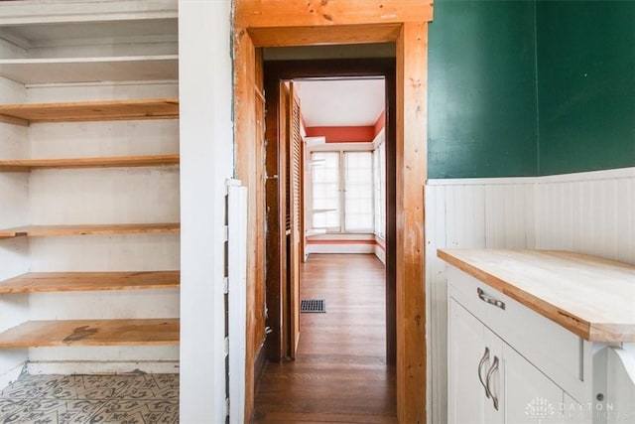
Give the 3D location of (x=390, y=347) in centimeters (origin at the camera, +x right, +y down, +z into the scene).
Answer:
(54, 100, 225)

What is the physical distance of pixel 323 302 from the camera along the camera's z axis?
3.54 meters

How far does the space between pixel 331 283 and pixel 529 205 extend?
3.17 metres

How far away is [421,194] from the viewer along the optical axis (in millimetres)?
1530

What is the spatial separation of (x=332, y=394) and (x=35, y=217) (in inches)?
86.7

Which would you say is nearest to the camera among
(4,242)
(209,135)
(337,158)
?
(209,135)

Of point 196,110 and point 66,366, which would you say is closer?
point 196,110

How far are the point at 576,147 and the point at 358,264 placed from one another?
454 centimetres

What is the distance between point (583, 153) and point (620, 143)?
0.51 feet

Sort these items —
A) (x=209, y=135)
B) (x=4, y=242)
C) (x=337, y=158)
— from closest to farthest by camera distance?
(x=209, y=135), (x=4, y=242), (x=337, y=158)

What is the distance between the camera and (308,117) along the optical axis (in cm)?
581

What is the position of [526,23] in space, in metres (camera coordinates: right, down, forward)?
(1.05, -0.95, 1.52)

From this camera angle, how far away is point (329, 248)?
6.73 meters

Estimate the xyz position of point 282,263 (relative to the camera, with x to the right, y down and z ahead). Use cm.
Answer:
(-26, 39, 226)

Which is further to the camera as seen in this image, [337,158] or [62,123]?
[337,158]

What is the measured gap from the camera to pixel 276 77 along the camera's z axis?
218 centimetres

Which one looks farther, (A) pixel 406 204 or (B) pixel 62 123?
(B) pixel 62 123

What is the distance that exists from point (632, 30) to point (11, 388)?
344 centimetres

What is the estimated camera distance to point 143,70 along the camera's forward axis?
5.73 ft

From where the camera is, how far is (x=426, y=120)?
153cm

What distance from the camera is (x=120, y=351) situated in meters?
1.95

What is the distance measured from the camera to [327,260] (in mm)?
6000

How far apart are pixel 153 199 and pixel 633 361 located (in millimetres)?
2147
